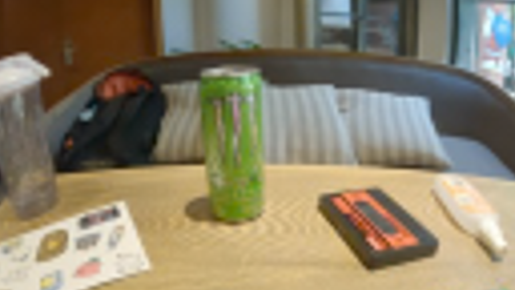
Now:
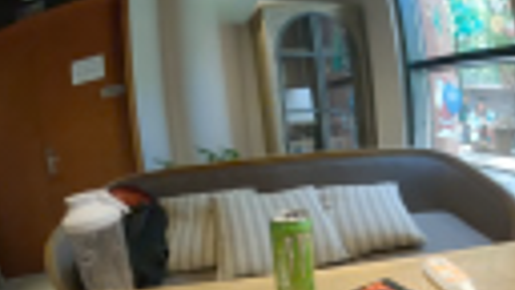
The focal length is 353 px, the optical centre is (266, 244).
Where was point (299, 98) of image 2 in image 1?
[336, 2]
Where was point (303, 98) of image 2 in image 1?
[341, 2]
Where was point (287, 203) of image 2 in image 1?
[298, 99]
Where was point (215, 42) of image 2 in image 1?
out of view
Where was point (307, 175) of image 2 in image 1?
[328, 73]
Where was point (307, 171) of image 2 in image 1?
[328, 69]
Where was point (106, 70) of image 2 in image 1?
out of view
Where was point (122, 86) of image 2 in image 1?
out of view
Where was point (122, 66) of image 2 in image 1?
out of view
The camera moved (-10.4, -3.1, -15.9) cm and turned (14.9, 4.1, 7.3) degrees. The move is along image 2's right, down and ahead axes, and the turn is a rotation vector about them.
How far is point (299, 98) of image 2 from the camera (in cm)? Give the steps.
In image 1: (336, 2)
Lens distortion: too large to triangulate
Estimated depth ~ 247.4 cm
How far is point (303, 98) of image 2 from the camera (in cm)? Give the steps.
In image 1: (341, 2)
Lens distortion: too large to triangulate
Estimated depth ~ 247.8 cm
